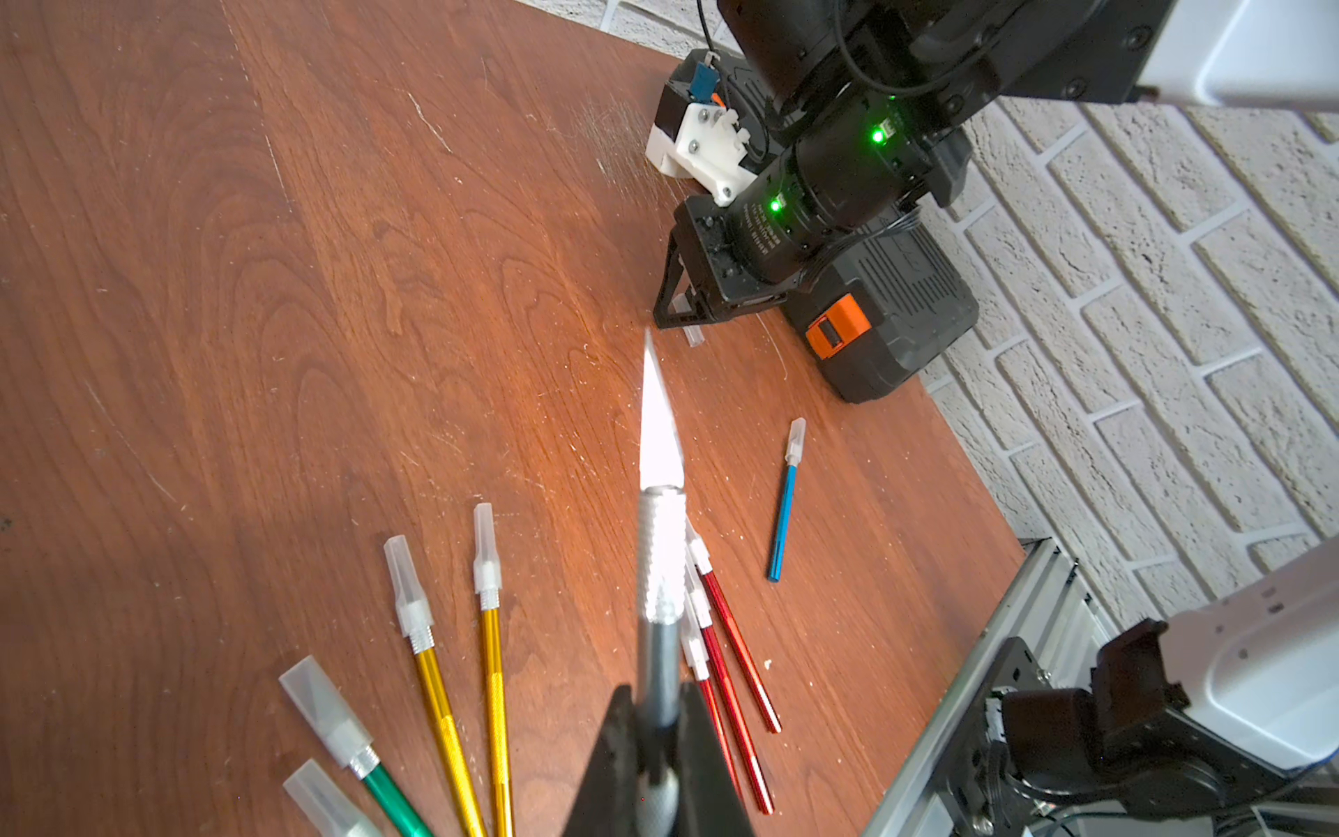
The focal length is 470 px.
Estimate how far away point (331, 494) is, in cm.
21.5
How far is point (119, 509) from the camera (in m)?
0.178
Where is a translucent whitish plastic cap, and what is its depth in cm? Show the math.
Location: (304, 681)
Opposite edges: (293, 666), (357, 755)
Size in the image = sqrt((357 - 293)^2 + (755 - 666)^2) = 110 px
Physical size: about 4.0 cm
Depth = focal length * physical size / size in the image = 470 * 4.0 / 110 = 17.1 cm
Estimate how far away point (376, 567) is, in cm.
21.2
